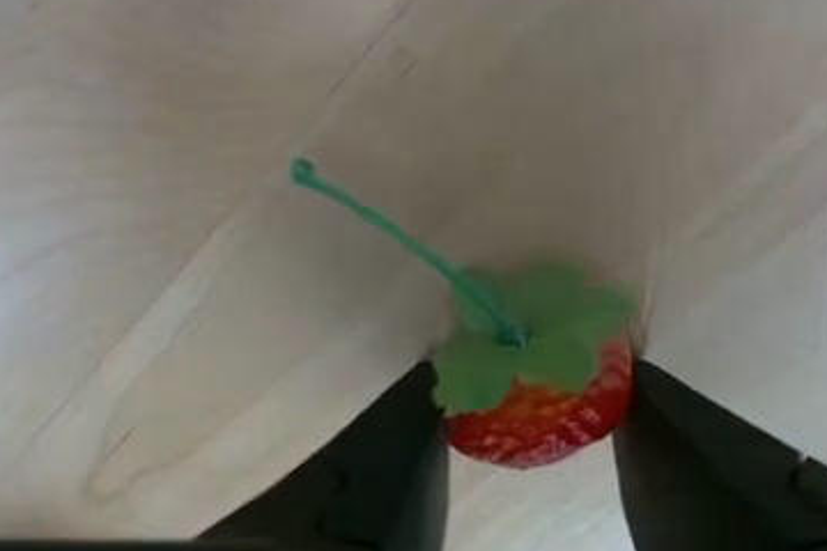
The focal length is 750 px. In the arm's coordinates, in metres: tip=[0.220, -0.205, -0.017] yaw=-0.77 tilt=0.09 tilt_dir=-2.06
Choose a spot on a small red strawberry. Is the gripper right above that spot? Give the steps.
Small red strawberry: pixel (540, 409)
Going straight down, the gripper lands at: (511, 391)
Gap right in the picture ≈ 0.002 m
Gap up in the picture ≈ 0.006 m, ignoring height (the point only appears below the landing spot because of the viewpoint)
Picture right, in the arm's axes = (cos(yaw), sin(yaw)) = (cos(-0.77), sin(-0.77)) = (0.718, -0.696)
Picture up, in the arm's axes = (-sin(yaw), cos(yaw)) = (0.696, 0.718)
Move = gap right × picture right + gap up × picture up = 0.002 × (0.718, -0.696) + 0.006 × (0.696, 0.718) = (0.006, 0.003) m
Target = tip + move = (0.220, -0.205) + (0.006, 0.003) = (0.226, -0.202) m
Length of the move = √(0.006² + 0.003²) = 0.007 m
Lined up (within 0.02 m)? 0.007 < 0.02, so yes
